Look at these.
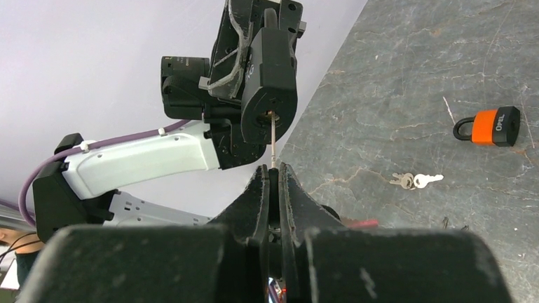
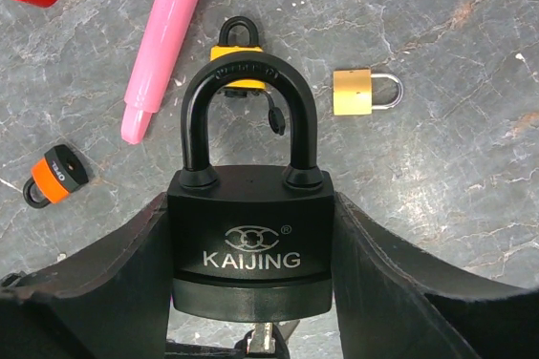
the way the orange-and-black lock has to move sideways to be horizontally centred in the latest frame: right.
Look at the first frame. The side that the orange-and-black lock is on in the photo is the right.
